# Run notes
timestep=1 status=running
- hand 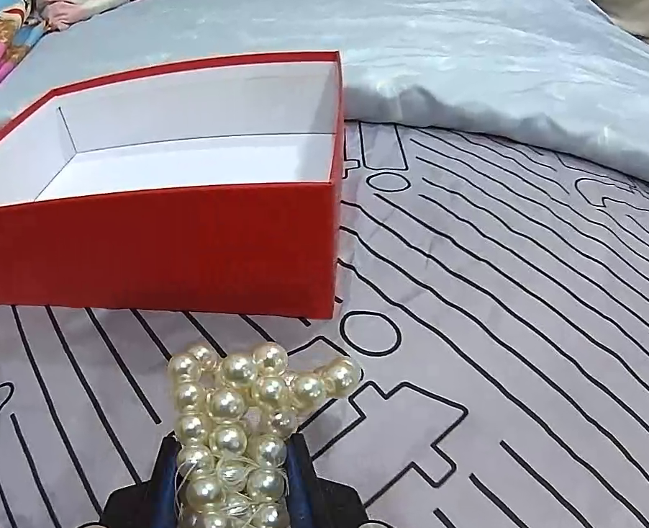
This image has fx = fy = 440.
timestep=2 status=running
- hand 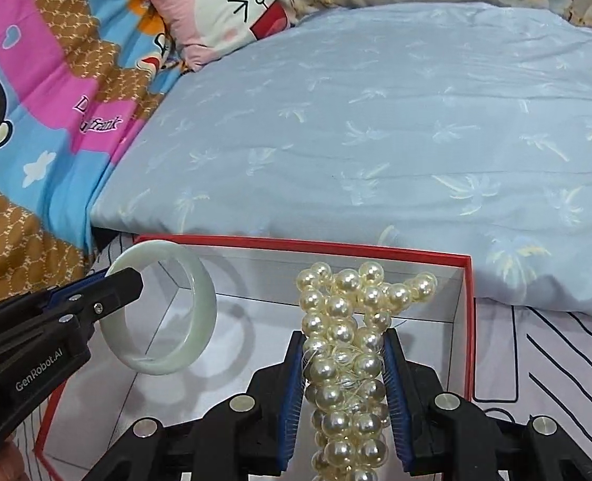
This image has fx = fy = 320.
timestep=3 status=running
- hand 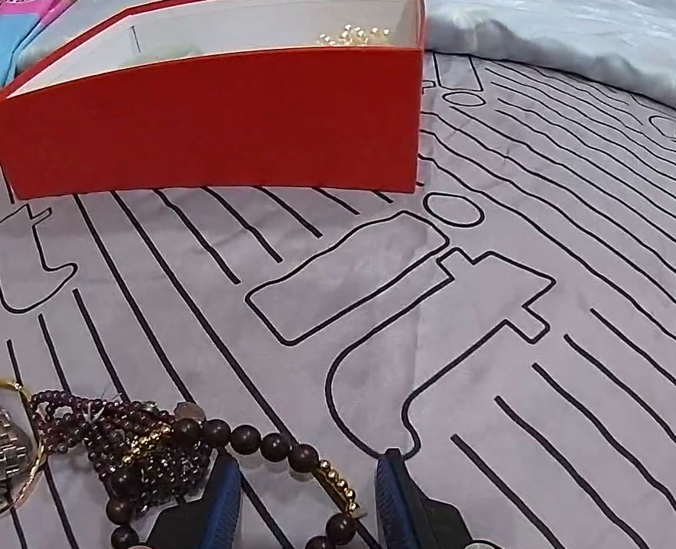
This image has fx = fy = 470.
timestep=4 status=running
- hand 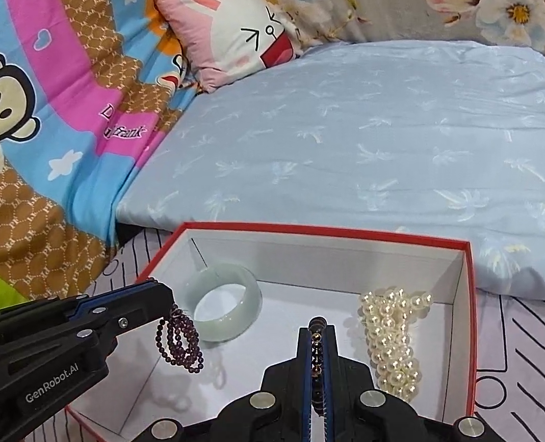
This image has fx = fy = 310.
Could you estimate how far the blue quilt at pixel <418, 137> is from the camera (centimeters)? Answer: 34.4 centimetres
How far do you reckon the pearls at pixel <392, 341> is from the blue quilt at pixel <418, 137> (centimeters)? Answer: 26.4 centimetres
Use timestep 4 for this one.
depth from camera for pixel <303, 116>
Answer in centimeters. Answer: 46.0 centimetres
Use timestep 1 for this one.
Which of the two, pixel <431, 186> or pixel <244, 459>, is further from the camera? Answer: pixel <431, 186>
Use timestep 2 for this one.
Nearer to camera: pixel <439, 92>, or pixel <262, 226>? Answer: pixel <262, 226>
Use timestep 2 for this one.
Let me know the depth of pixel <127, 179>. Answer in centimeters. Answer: 37.2 centimetres
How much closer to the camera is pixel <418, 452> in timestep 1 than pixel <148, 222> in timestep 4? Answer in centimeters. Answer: 22.1 centimetres
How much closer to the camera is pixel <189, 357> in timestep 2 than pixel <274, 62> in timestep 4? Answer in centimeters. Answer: 66.0 centimetres
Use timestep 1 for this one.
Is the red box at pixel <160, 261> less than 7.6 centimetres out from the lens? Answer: no
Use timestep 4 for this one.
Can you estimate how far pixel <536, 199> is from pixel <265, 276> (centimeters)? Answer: 26.1 centimetres
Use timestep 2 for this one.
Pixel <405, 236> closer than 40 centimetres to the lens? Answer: yes
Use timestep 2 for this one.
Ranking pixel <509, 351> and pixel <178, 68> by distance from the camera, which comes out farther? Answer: pixel <178, 68>
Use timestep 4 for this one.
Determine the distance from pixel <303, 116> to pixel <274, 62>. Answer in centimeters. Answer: 49.3 centimetres
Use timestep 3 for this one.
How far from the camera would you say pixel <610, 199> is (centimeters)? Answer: 20.2 centimetres
